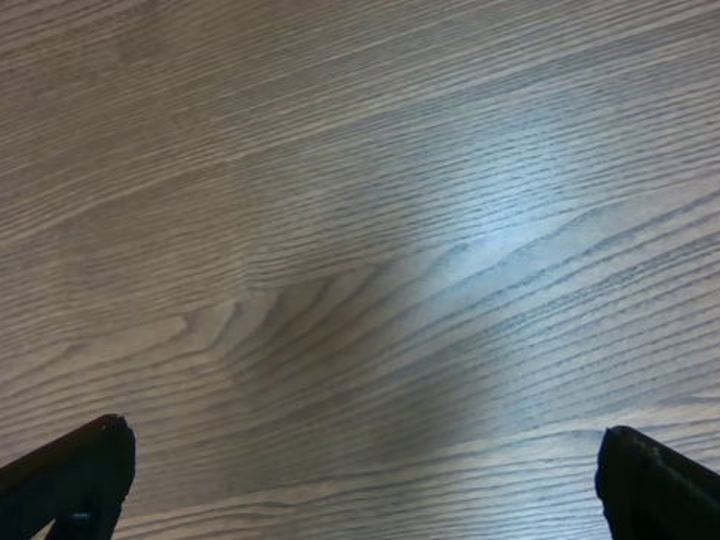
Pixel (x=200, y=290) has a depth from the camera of 31.9 centimeters.
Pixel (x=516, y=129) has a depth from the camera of 29.1 centimeters.
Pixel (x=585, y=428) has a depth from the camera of 28.5 centimeters.
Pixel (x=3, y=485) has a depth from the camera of 6.6 centimeters.
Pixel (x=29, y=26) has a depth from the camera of 33.8 centimeters.
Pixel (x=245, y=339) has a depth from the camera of 31.4 centimeters.
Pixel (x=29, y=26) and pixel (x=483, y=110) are 31.5 centimeters apart.
